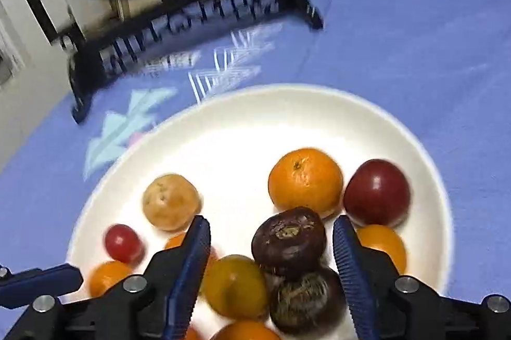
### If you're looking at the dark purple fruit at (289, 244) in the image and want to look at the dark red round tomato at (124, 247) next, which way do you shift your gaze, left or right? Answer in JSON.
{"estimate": "left"}

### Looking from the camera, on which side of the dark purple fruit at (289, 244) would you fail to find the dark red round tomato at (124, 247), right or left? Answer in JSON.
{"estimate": "right"}

